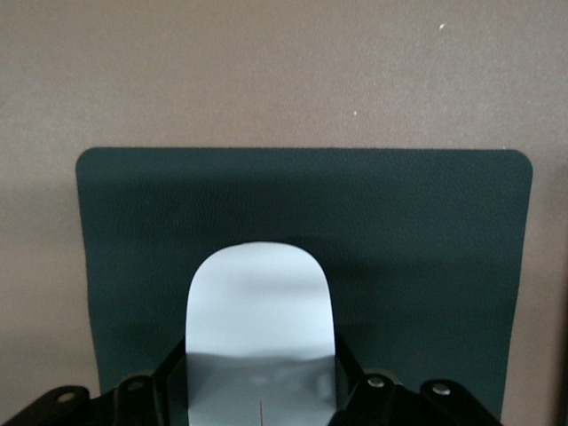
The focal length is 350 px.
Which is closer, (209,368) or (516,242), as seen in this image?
(209,368)

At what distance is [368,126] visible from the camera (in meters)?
0.152

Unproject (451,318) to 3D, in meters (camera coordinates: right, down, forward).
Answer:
(0.080, 0.049, 0.167)

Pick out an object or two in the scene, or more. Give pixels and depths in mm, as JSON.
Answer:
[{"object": "mouse", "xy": [259, 303], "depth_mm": 141}]

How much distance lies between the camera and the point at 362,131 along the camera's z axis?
15.2cm

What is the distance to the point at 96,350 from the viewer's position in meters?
0.178

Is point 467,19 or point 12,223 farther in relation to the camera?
point 12,223

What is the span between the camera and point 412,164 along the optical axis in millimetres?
154

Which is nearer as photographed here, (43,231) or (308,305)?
(308,305)

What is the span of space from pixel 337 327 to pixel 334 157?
8.3 cm

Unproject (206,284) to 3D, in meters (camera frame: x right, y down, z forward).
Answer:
(-0.033, 0.028, 0.142)

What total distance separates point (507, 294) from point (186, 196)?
15.9cm

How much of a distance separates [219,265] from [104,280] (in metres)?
0.070

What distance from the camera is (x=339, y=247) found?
0.531ft

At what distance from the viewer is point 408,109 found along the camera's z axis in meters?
0.149

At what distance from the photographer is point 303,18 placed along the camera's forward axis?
0.473 feet

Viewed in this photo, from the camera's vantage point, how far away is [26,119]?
15.7 cm

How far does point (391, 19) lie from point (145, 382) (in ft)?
0.549
